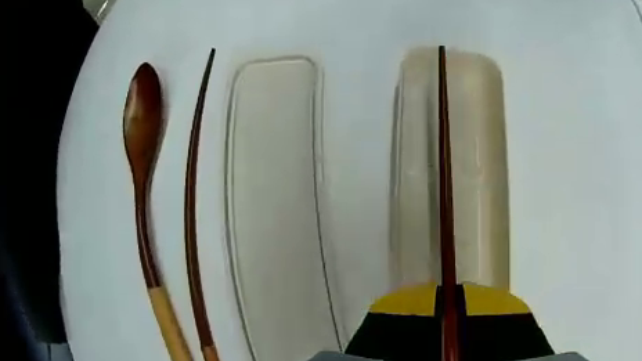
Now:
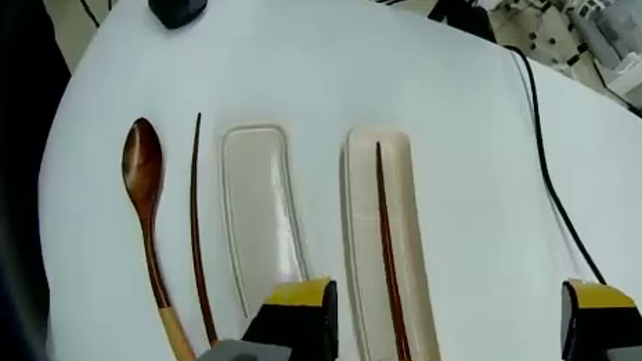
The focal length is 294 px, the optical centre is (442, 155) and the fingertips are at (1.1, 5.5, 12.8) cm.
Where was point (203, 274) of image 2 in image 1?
[196, 244]
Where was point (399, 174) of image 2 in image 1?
[484, 118]
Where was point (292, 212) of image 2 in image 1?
[314, 162]
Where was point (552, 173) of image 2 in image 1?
out of view
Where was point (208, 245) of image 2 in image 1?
[203, 209]
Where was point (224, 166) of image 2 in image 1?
[233, 109]
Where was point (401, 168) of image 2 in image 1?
[489, 109]
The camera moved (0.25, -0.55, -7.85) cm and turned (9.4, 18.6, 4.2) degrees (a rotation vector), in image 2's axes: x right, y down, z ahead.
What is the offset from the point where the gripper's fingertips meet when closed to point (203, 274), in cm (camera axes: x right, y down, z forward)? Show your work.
In image 1: (196, 244)
Lens distortion: too large to triangulate
Depth ≈ 13.2 cm
Right of the camera ≈ -15.7 cm
Down from the camera ≈ 7.9 cm
From the fingertips = (right, down, depth) − fingertips = (-15.7, 7.9, 13.2) − (1.1, 5.5, 12.8) = (-16.8, 2.4, 0.4) cm
Between the fingers? no
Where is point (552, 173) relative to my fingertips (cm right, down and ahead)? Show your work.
In image 1: out of view, so can't triangulate
Depth ≈ 35.7 cm
Right of the camera ≈ 14.1 cm
Down from the camera ≈ 2.3 cm
From the fingertips = (right, down, depth) − fingertips = (14.1, 2.3, 35.7) − (1.1, 5.5, 12.8) = (13.0, -3.2, 22.9) cm
Between the fingers? no
